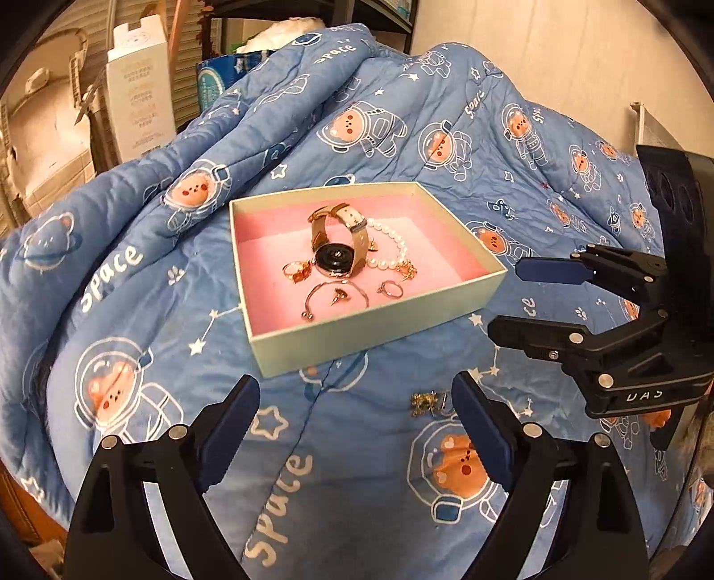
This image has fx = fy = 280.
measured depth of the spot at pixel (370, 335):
7.1 in
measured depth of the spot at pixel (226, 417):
3.1 in
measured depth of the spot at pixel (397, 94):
11.1 in
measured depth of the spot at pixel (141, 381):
5.3 in
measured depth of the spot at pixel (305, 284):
8.9 in
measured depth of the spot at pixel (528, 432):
2.5 in
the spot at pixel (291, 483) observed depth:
5.0 in
